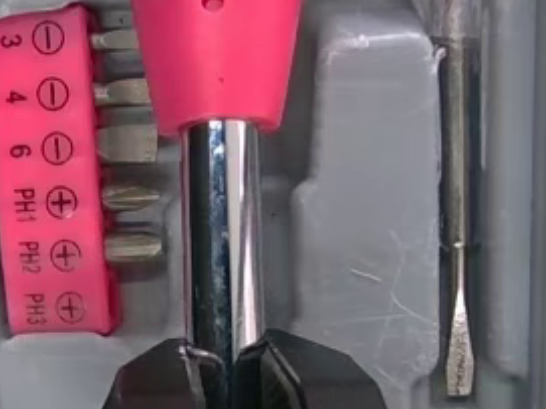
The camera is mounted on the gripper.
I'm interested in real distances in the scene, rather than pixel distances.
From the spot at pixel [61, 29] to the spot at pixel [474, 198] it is 6 cm.
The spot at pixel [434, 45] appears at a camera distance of 12 cm.
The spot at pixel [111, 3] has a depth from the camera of 12 cm.
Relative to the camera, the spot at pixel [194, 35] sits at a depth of 10 cm.
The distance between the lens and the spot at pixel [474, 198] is 12 cm.
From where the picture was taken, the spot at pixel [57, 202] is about 11 cm away.
